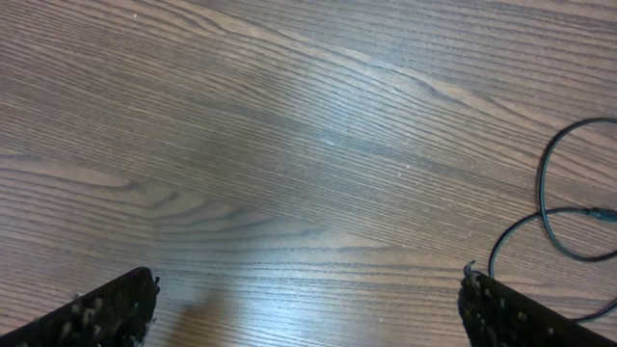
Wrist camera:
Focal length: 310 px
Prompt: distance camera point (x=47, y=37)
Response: 25.9 cm

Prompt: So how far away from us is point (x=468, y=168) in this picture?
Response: 30.4 cm

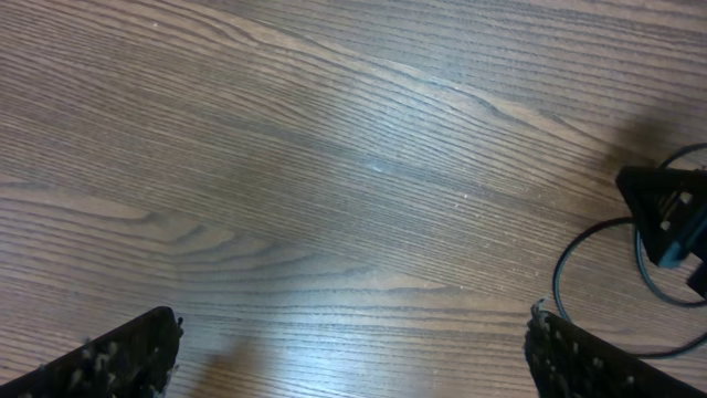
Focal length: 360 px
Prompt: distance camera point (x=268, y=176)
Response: 28.7 cm

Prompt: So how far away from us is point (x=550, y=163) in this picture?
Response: 30.1 cm

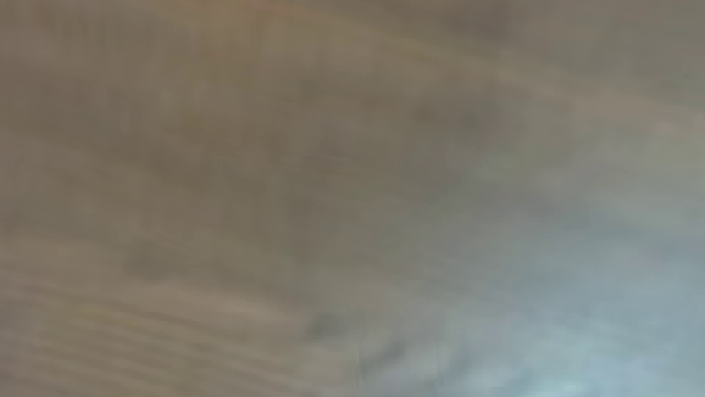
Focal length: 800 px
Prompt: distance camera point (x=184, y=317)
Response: 39.1 cm

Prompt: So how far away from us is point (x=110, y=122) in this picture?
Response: 42.9 cm

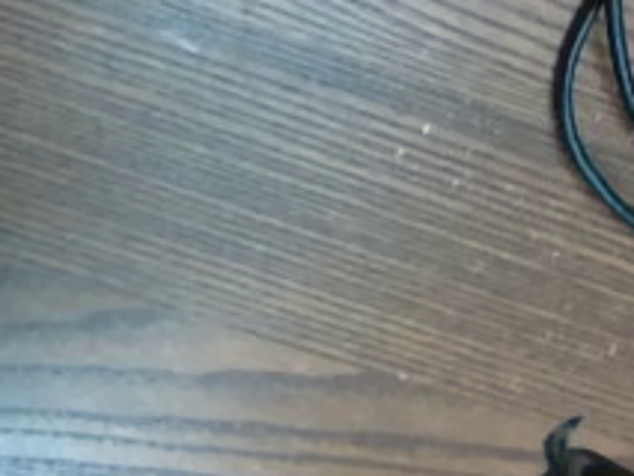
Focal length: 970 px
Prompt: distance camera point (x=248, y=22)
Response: 28.7 cm

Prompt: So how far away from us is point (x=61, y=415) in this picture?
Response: 30.3 cm

